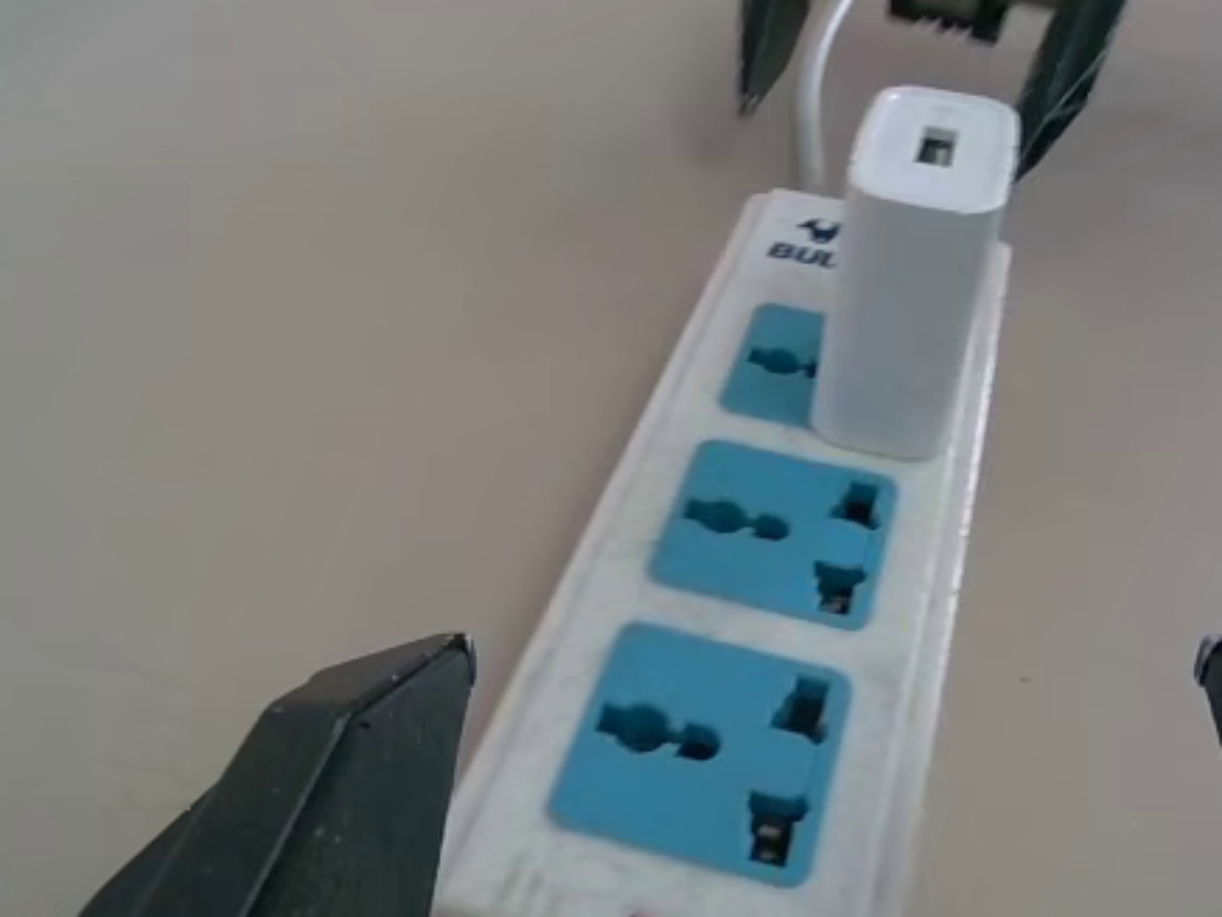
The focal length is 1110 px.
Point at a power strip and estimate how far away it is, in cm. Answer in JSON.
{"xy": [688, 811], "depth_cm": 13.2}
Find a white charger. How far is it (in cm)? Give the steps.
Location: (931, 172)
Edges: (875, 452), (947, 92)
Size in the image = √((947 - 875)² + (452 - 92)²) = 367 px
Actual size ≈ 5.5 cm
Distance from the camera = focal length × actual size / size in the image = 1110 × 5.5 / 367 = 16.6 cm
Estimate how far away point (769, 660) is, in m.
0.147
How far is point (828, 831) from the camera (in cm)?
13.2
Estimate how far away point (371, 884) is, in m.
0.076
